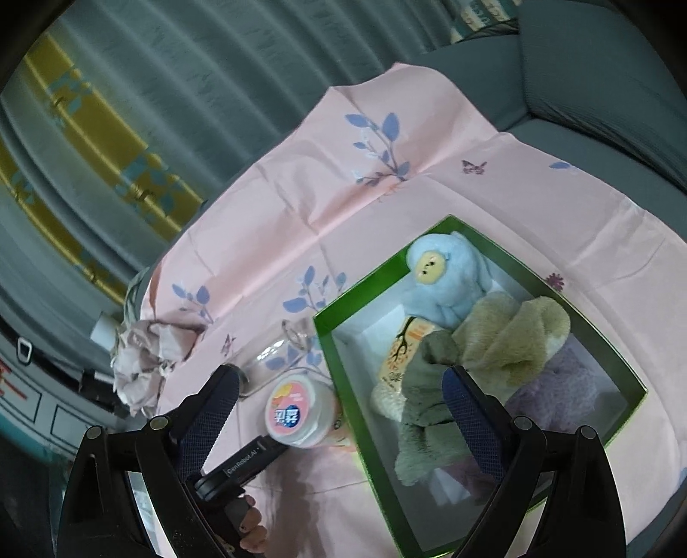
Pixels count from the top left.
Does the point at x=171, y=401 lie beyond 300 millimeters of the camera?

Yep.

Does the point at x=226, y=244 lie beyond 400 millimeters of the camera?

Yep.

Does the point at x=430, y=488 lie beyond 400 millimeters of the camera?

Nope.

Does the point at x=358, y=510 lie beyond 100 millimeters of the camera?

Yep.

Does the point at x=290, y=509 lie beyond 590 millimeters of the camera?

Nope.

